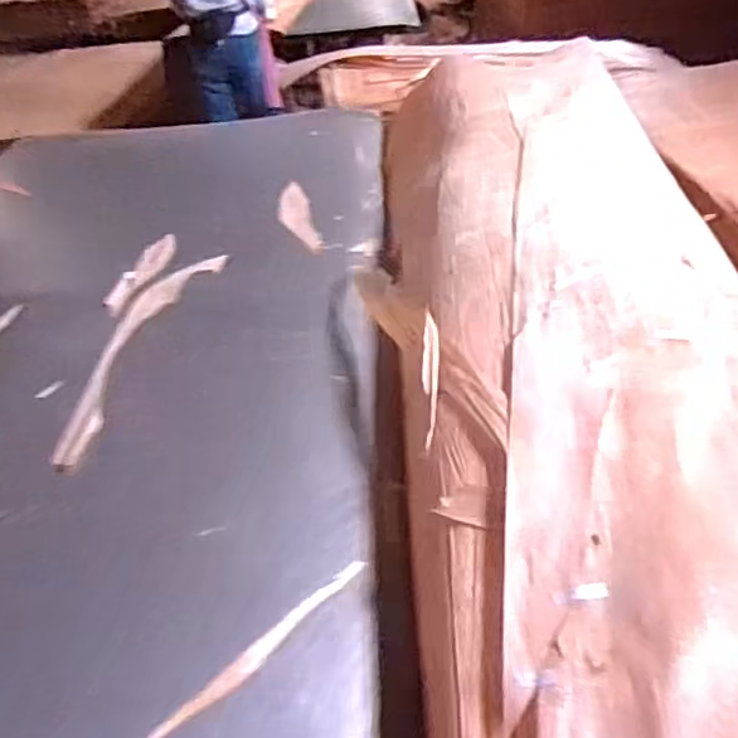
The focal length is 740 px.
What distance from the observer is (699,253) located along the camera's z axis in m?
1.053

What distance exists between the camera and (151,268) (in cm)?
168.2

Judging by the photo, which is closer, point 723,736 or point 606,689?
point 723,736

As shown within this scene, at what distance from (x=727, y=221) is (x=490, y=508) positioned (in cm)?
108.0

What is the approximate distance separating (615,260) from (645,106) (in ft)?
5.182

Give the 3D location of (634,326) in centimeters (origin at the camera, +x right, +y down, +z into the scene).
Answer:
(34.3, -5.5, 95.9)

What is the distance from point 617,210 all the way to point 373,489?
0.619m

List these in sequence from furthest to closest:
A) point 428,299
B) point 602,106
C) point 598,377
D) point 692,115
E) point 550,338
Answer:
point 692,115
point 602,106
point 428,299
point 550,338
point 598,377

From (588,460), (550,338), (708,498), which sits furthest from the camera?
(550,338)

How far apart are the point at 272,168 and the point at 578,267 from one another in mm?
1481

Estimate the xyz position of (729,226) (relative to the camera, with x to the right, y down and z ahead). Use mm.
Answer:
(764, -303, 1570)

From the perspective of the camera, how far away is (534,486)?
816mm

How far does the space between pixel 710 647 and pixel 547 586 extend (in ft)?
0.512

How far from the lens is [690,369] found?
85.3cm

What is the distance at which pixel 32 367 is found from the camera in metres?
1.374

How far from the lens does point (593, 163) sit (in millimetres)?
1472

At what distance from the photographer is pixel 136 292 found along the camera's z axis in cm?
161.0

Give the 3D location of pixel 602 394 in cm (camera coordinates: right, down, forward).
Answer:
(27.7, 3.1, 87.8)

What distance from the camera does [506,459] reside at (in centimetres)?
87.1

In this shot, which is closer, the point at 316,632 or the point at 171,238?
the point at 316,632

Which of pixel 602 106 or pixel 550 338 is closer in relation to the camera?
pixel 550 338

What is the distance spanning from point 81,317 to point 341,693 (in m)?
1.103

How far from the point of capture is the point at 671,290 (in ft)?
3.278
